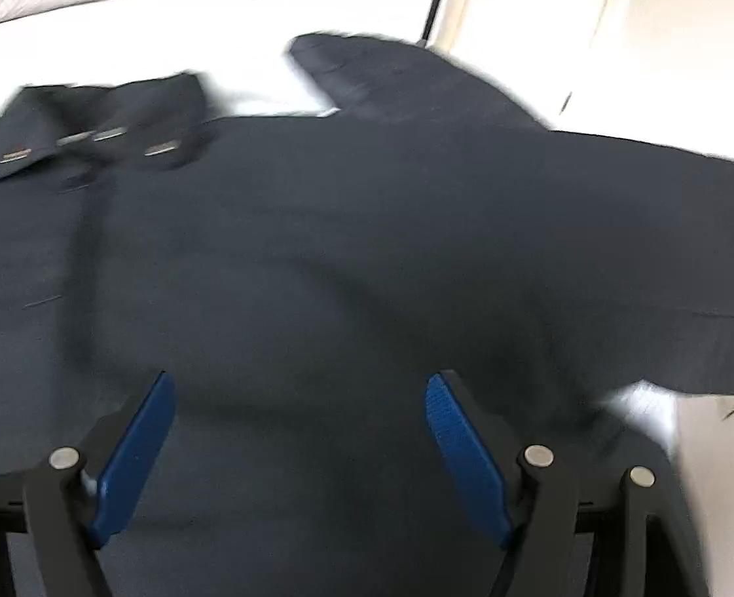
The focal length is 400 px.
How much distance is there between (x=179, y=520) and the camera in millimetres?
116

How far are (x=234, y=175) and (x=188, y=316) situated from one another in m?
0.118

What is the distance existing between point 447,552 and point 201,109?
0.339 metres

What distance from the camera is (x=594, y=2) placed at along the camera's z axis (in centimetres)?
158.7

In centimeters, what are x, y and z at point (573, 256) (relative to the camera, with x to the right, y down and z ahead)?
(12.4, -2.3, 21.9)

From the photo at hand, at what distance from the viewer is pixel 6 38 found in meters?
0.457

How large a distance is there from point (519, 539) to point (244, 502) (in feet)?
0.344

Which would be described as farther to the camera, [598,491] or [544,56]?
[544,56]

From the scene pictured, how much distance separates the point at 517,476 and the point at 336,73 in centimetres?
44.7

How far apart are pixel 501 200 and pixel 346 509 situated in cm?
20.5

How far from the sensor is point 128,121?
0.793 ft

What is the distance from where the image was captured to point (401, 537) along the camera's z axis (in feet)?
0.438

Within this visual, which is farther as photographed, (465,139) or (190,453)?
(465,139)

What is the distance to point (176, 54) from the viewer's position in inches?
18.30

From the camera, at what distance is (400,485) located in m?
0.147

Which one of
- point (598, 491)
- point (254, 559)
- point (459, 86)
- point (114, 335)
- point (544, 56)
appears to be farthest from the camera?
point (544, 56)

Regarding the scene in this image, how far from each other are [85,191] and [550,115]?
2637mm

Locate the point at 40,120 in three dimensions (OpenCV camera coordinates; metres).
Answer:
(-0.252, -0.141, 0.219)

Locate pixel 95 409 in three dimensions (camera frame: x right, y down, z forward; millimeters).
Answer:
(-107, 47, 132)

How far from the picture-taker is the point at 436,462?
0.158 metres

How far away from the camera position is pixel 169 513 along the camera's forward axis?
0.117 meters

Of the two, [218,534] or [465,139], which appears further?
[465,139]

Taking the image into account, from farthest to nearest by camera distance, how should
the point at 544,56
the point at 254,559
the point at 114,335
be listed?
the point at 544,56
the point at 114,335
the point at 254,559
